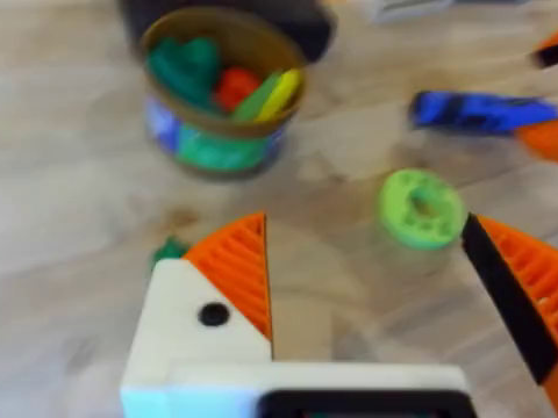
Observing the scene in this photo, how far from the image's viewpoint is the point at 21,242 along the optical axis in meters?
0.33

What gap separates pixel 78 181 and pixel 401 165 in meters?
0.34

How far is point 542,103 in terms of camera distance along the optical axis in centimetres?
53.8

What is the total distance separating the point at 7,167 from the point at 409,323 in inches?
14.91

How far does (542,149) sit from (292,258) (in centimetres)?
21.3

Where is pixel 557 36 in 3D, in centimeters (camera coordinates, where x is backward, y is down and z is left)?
(-37.7, -15.1, -24.3)

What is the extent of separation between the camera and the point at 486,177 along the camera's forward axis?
1.678ft

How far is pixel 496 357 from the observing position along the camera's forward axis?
0.39 metres

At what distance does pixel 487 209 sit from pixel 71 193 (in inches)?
16.99

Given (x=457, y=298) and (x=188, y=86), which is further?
(x=457, y=298)

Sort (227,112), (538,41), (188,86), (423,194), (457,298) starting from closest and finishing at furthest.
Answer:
(188,86), (227,112), (457,298), (423,194), (538,41)

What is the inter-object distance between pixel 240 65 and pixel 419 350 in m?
0.32

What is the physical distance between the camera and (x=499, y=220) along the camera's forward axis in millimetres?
479

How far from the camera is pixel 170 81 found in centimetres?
33.7

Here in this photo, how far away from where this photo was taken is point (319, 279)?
0.38 meters

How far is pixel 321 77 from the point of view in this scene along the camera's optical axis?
1.739 feet

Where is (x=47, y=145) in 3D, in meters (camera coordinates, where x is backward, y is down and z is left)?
(-0.379, -0.057, 0.211)

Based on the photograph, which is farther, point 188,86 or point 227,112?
point 227,112

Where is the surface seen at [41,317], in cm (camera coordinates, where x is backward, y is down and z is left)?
(-30.7, 8.0, 17.5)

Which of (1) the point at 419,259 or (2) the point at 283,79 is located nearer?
(2) the point at 283,79

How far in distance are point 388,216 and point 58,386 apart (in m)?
0.32

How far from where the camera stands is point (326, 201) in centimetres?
42.9

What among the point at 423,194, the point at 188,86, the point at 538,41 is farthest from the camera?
the point at 538,41
